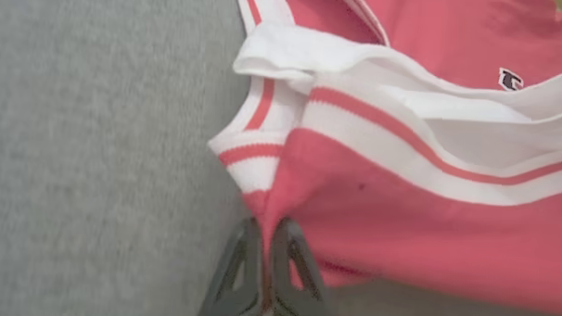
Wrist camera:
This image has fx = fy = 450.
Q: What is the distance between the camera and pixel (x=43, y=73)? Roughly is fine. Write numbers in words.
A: One hundred thirty-seven millimetres.
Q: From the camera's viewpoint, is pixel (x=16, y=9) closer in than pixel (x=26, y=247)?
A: No.
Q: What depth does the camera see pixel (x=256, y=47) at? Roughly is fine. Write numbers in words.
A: One hundred sixty-six millimetres.
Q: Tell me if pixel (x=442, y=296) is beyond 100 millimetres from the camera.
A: Yes.
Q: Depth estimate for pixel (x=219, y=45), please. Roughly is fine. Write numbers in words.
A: One hundred seventy-six millimetres.
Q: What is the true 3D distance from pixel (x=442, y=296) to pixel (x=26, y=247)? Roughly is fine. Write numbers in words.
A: One hundred thirty-six millimetres.
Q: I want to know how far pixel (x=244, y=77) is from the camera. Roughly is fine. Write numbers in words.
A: One hundred seventy-three millimetres.
